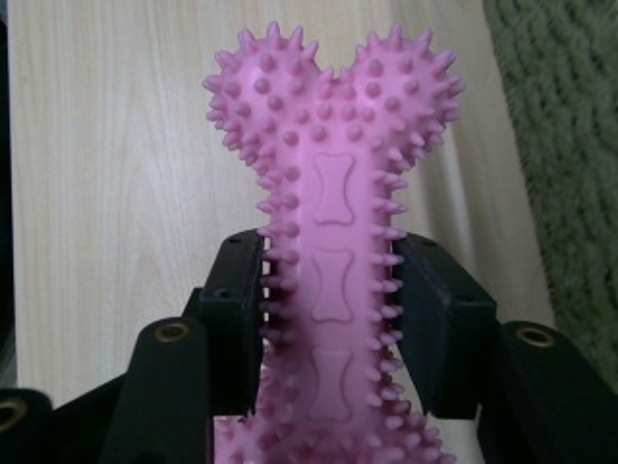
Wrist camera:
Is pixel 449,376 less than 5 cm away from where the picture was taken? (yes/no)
no

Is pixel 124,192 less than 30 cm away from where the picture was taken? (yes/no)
yes

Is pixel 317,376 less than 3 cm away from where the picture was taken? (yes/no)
no

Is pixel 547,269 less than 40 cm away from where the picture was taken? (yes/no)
yes

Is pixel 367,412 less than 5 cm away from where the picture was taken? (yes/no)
no

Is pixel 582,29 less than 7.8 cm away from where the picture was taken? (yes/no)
no

